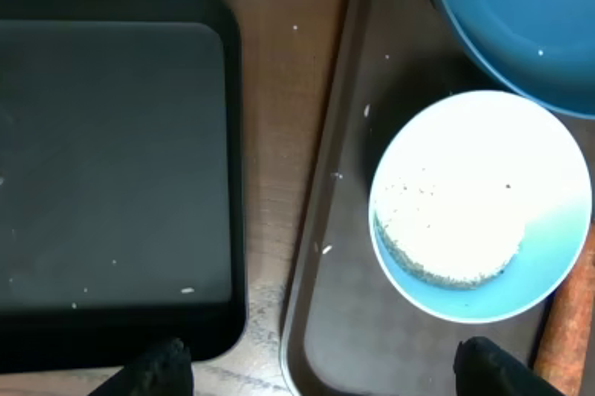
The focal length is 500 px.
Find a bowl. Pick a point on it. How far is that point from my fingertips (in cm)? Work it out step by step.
Where the fingertips would meet: at (315, 363), depth: about 9.5 cm
Bowl: at (485, 135), depth: about 28.0 cm
Ahead = object depth - fingertip depth = 28.0 - 9.5 = 18.5 cm
Right of the fingertips: about 9.4 cm
Down from the fingertips: about -6.3 cm
Distance = sqrt(ahead^2 + right^2 + down^2) = sqrt(18.5^2 + 9.4^2 + (-6.3)^2) = 21.7 cm
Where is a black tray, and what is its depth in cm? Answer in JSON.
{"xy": [35, 239], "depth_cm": 27.1}
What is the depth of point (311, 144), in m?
0.286
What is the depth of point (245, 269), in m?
0.283
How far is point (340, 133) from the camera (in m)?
0.286
